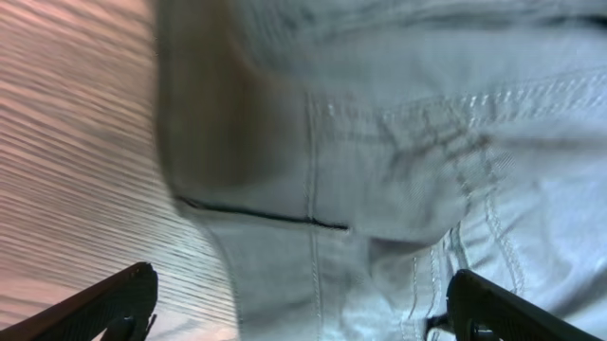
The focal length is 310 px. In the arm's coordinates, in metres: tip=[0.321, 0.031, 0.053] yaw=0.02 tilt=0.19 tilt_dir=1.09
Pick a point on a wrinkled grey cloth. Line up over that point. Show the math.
Wrinkled grey cloth: at (393, 118)
Spot straight below the gripper: (291, 200)
Offset right in the image ≈ 0.050 m
Offset up in the image ≈ 0.041 m
Image right, in the arm's axes = (cos(yaw), sin(yaw)) = (cos(0.02), sin(0.02)) = (1.000, 0.020)
Image up, in the arm's axes = (-sin(yaw), cos(yaw)) = (-0.020, 1.000)
Move = offset right · image right + offset up · image up = 0.050 · (1.000, 0.020) + 0.041 · (-0.020, 1.000) = (0.049, 0.042) m
Target = tip + move = (0.321, 0.031) + (0.049, 0.042) = (0.370, 0.073) m
Distance to move = √(0.049² + 0.042²) = 0.065 m
Already lined up (within 0.02 m)? 0.065 ≥ 0.02, so no
